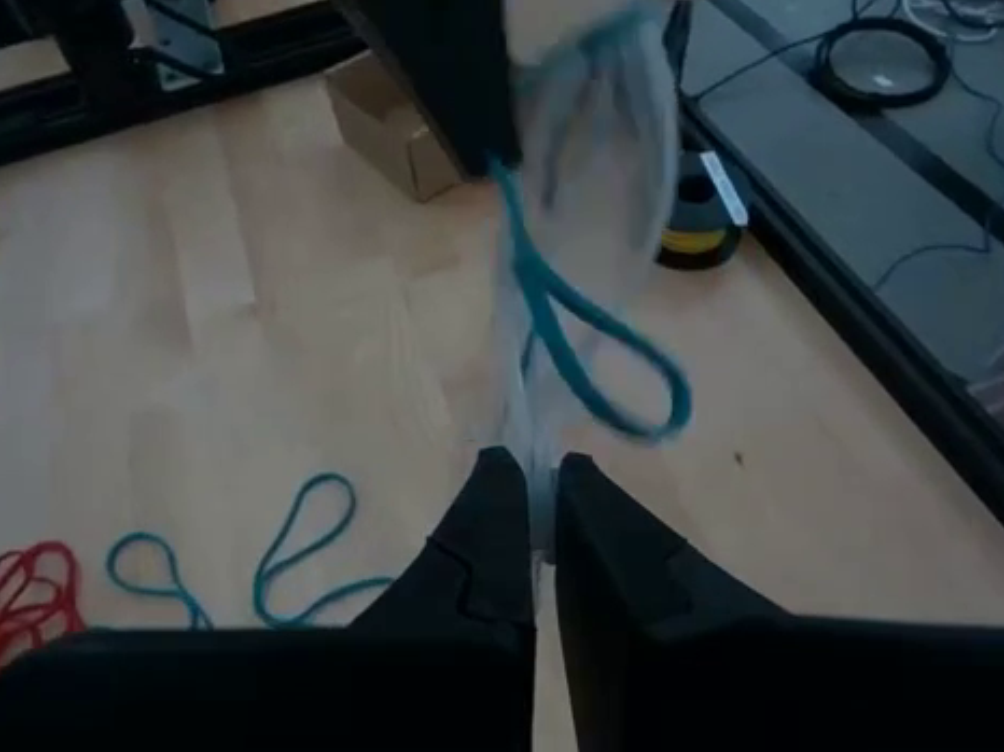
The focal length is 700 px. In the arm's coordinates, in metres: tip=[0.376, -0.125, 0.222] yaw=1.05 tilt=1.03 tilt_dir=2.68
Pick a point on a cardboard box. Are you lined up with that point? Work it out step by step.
Cardboard box: pixel (384, 128)
Where the gripper would land if lowered vertically: (534, 749)
Offset right in the picture: about -0.076 m
Offset up in the picture: about 0.343 m
Picture right, in the arm's axes = (cos(yaw), sin(yaw)) = (cos(1.05), sin(1.05)) = (0.498, 0.867)
Picture up, in the arm's axes = (-sin(yaw), cos(yaw)) = (-0.867, 0.498)
Move = offset right * picture right + offset up * picture up = -0.076 * (0.498, 0.867) + 0.343 * (-0.867, 0.498) = (-0.335, 0.105) m
Goal = tip + move = (0.376, -0.125) + (-0.335, 0.105) = (0.041, -0.020) m
Length of the move = sqrt((-0.335)^2 + 0.105^2) = 0.351 m
Lined up (within 0.02 m)? 0.351 >= 0.02, so no
